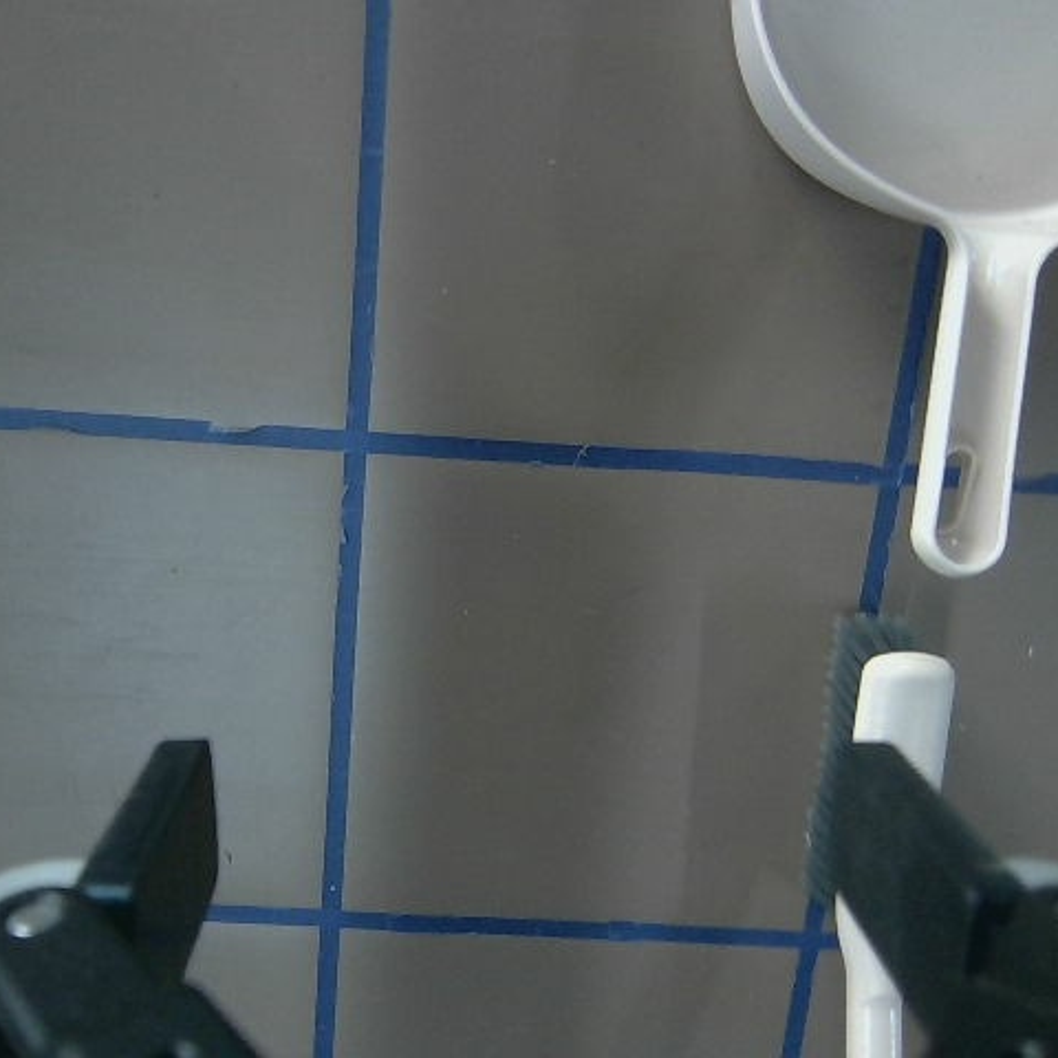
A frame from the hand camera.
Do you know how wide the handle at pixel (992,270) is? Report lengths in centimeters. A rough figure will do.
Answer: Around 3 cm across.
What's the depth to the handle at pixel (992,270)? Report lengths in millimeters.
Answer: 374 mm.
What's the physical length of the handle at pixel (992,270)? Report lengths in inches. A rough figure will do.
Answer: Somewhere around 5 in.
